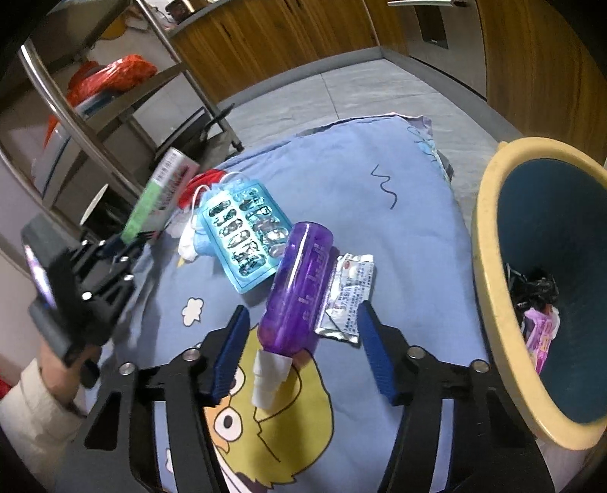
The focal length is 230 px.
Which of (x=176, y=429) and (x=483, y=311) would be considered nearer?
(x=176, y=429)

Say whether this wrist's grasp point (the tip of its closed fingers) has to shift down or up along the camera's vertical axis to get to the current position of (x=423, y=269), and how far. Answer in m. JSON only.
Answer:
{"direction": "up", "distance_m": 0.025}

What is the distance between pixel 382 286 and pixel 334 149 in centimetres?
16.6

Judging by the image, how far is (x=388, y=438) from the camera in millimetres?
92

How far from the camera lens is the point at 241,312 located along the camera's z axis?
4.10 inches

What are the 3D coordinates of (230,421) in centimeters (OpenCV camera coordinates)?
(-5.3, 12.3, 12.9)

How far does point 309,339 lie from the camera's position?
145 mm

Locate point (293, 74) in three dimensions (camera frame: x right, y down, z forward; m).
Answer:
(-0.065, -1.137, 1.191)

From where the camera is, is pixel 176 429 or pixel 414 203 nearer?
pixel 176 429

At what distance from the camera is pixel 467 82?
0.434 m

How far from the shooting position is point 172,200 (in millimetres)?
258

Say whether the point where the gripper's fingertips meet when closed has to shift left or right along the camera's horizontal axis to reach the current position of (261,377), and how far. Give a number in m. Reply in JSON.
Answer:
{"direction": "left", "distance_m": 0.026}

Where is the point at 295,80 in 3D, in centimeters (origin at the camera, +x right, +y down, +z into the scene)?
(-5.3, -111.2, 123.3)

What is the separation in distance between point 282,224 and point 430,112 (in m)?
0.748

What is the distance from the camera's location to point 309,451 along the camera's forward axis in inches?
4.04

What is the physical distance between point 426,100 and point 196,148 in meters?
0.877

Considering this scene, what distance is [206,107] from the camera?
2.332 ft

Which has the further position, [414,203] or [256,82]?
[256,82]

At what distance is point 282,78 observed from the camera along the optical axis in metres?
1.211

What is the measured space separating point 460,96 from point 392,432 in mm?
885

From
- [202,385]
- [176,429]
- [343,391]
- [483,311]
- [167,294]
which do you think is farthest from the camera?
[167,294]

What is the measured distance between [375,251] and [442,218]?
57 mm

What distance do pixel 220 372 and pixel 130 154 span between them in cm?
102.4

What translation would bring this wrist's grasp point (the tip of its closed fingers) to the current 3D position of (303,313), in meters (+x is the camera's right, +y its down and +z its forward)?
(-0.001, 0.001, 0.010)

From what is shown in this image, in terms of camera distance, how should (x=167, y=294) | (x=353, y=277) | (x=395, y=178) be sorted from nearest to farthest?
(x=353, y=277) < (x=395, y=178) < (x=167, y=294)

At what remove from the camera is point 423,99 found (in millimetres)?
659

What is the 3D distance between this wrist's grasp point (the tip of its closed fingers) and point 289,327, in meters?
0.014
